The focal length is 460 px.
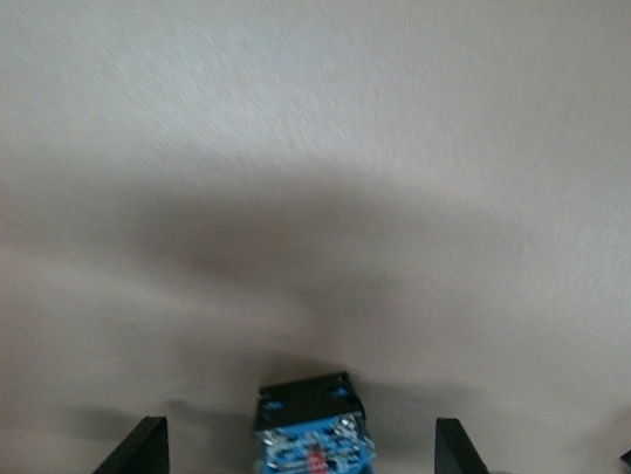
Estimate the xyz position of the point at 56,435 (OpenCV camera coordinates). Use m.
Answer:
(-0.088, 0.068, 0.154)

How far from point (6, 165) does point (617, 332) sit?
0.219 m

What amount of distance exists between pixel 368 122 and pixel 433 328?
75 mm

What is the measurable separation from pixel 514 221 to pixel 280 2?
10.5 cm

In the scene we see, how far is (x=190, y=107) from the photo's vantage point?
0.141 metres

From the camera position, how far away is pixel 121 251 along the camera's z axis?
14.6 centimetres

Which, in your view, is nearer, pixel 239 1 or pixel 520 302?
pixel 239 1

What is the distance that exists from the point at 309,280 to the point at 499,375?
0.266ft

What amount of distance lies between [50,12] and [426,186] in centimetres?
12.4

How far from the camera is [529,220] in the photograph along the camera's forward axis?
15.7 cm

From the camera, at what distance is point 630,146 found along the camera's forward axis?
0.156 metres

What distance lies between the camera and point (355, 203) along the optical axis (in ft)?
0.494

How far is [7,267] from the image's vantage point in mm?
144

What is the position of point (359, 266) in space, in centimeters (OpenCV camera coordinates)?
(1.5, 1.0, 15.4)

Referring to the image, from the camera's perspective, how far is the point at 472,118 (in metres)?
0.150

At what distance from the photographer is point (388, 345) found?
0.160 metres

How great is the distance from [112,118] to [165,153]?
0.018m

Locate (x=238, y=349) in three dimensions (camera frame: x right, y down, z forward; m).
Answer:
(-0.026, 0.039, 0.155)

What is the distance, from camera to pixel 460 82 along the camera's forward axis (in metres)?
0.147
